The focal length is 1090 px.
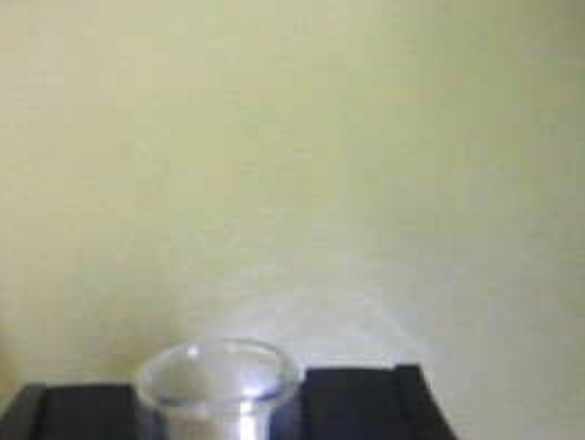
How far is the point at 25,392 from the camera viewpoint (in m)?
0.108

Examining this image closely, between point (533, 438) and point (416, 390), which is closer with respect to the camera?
point (416, 390)

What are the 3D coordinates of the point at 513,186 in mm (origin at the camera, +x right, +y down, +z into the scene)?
(40, -6, 200)

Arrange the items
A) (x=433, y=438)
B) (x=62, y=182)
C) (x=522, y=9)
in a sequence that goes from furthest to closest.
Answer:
1. (x=522, y=9)
2. (x=62, y=182)
3. (x=433, y=438)

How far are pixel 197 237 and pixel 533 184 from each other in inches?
2.47

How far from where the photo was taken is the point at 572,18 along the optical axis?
0.209 m

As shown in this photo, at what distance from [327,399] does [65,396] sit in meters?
0.026

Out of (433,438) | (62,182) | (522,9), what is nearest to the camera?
(433,438)

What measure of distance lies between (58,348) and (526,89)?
9.7 centimetres

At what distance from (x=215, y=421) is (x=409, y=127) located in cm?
6.3

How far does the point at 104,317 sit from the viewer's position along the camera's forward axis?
177mm

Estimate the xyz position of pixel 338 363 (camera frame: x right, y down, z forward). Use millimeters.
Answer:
(8, 24, 184)

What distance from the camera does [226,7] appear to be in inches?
7.47

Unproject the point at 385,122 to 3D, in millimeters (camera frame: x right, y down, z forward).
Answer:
(16, -17, 195)

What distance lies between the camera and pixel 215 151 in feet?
0.608

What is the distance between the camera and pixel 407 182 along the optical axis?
19.4 cm

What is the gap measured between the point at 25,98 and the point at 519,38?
9.1 cm

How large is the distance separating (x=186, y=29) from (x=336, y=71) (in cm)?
2.8

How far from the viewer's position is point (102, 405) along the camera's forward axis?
0.102m

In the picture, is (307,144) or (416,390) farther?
(307,144)

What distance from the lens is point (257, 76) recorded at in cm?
18.9

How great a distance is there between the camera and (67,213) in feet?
0.585
